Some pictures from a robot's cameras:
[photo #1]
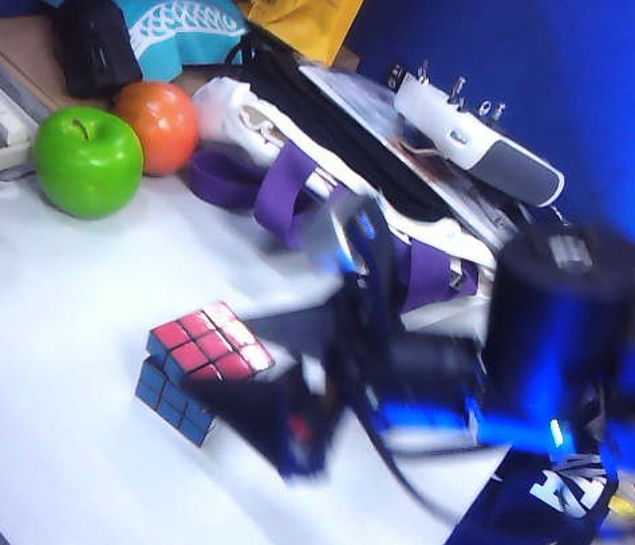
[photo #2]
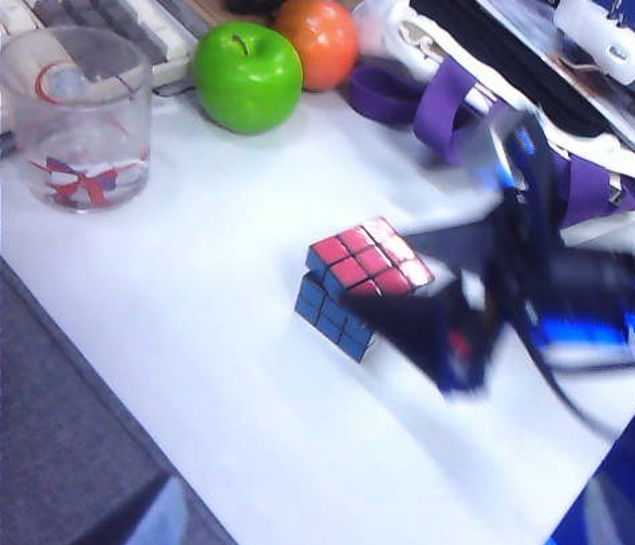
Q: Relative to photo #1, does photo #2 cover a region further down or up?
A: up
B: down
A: B
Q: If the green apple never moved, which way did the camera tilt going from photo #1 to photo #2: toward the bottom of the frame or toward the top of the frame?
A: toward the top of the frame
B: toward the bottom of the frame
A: B
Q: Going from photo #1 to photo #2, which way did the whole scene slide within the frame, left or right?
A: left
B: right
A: B
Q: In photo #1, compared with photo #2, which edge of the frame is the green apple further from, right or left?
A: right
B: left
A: A
